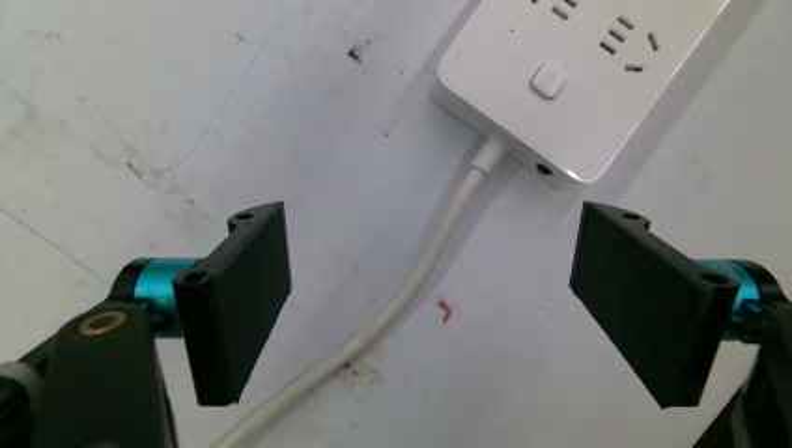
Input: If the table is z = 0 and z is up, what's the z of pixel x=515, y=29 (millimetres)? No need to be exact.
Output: 28
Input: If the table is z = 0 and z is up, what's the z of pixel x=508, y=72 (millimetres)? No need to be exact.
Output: 29
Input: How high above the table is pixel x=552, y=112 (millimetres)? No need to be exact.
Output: 29
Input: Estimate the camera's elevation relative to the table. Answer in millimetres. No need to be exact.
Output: 202
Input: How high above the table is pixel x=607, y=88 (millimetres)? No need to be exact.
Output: 29
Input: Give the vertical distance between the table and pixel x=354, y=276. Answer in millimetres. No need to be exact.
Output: 0
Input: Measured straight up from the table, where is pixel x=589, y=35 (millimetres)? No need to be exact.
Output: 28
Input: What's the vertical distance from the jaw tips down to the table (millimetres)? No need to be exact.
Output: 90
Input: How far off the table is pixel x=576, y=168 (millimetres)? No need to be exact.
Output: 29
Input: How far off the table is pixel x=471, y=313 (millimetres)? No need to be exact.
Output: 0
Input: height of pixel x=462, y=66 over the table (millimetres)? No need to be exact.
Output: 28
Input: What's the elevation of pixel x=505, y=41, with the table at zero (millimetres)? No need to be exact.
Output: 28
